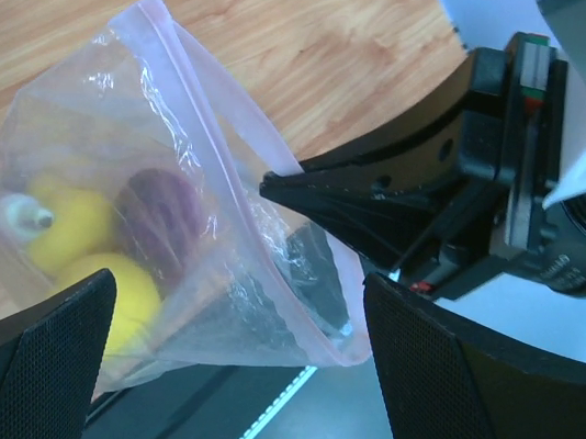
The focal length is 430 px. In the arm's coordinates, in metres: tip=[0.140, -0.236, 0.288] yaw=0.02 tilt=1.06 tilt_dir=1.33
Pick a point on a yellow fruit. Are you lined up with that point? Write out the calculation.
Yellow fruit: pixel (87, 239)
Where the gripper would land if lowered vertically: (114, 281)
Offset right in the picture ≈ -0.031 m
Offset up in the picture ≈ 0.034 m
Picture right, in the arm's axes = (cos(yaw), sin(yaw)) = (cos(0.02), sin(0.02)) = (1.000, 0.020)
Picture up, in the arm's axes = (-sin(yaw), cos(yaw)) = (-0.020, 1.000)
Move = offset right × picture right + offset up × picture up = -0.031 × (1.000, 0.020) + 0.034 × (-0.020, 1.000) = (-0.032, 0.033) m
New position = tip + move = (0.140, -0.236) + (-0.032, 0.033) = (0.108, -0.203) m
Length of the move = √((-0.032)² + 0.033²) = 0.046 m
Lined up (within 0.02 m)? 0.046 ≥ 0.02, so no
